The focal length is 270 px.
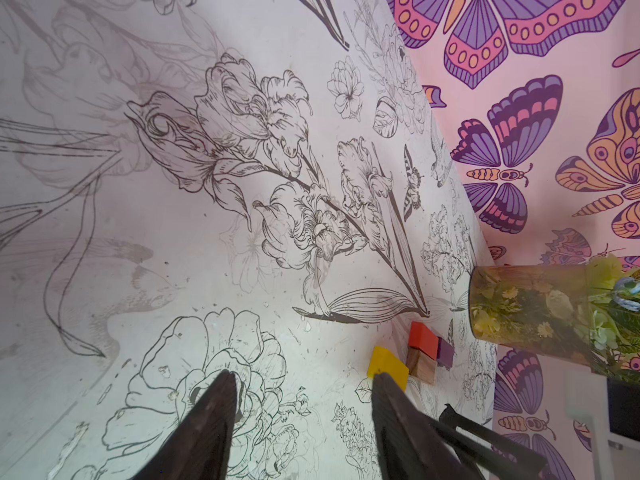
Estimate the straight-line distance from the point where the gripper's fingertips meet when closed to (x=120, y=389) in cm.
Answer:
9.9

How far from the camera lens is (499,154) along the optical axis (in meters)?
0.518

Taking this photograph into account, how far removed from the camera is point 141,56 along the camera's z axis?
13.7 centimetres

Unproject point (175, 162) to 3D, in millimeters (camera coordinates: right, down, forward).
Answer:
(-83, -41, 149)

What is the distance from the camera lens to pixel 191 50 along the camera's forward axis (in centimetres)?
15.7

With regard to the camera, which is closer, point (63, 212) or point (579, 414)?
point (63, 212)

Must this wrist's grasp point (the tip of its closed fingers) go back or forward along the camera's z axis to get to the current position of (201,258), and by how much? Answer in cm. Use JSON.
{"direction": "forward", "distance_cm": 6.2}

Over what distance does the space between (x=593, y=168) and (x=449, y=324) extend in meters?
0.354

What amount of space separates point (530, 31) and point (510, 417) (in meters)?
0.768

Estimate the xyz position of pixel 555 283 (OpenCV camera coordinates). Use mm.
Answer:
(404, 69, 488)

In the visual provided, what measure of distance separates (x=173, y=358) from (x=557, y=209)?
0.733 m

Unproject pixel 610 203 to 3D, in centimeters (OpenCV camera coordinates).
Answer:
(54.2, -6.5, 53.3)

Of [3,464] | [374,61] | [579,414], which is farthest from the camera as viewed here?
[374,61]

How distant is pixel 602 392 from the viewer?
0.191m

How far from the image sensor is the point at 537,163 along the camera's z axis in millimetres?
509

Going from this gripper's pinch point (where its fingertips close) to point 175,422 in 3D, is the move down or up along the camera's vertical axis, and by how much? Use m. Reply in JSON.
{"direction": "down", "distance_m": 0.044}

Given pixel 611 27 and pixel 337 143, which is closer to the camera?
pixel 337 143

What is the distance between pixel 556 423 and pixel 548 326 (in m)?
0.336

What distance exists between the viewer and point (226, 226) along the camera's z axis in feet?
0.558

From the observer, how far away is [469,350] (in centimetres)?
55.5

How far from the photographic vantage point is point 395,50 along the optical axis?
1.173 ft

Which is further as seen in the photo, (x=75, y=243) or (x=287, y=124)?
(x=287, y=124)

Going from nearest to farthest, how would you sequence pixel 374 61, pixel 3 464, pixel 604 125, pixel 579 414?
pixel 3 464, pixel 579 414, pixel 374 61, pixel 604 125

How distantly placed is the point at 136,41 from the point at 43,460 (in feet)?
0.613

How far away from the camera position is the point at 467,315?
21.72 inches

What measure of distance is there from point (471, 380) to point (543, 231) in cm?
36.7

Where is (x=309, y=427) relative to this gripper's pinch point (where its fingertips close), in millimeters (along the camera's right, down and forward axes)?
(-5, 93, 124)
